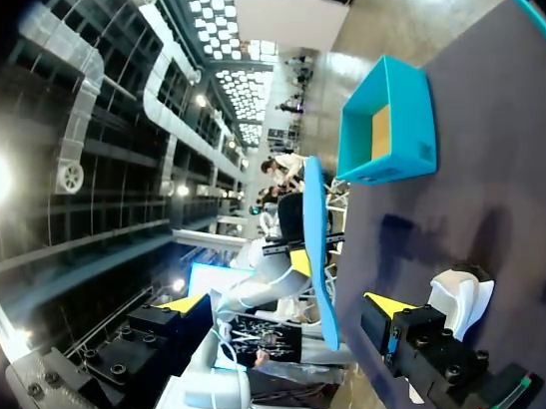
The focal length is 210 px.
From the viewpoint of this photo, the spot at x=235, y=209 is 7897 mm away.
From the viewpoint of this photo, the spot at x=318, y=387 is 2002 mm away.
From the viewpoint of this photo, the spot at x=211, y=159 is 7754 mm away.
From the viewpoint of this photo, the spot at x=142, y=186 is 5317 mm away.
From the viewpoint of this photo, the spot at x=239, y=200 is 7938 mm away.
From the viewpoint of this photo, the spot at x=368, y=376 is 446 mm away.
